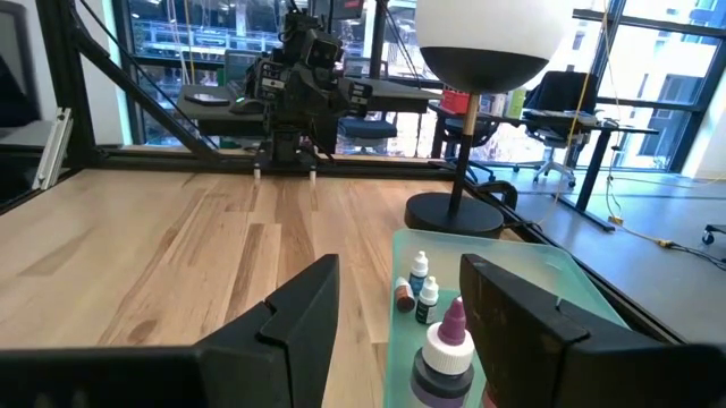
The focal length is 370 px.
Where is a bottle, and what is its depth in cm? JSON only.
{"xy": [429, 292], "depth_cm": 35.2}
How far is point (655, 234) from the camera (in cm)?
282.3
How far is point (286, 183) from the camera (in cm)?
69.3
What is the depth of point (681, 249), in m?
2.64
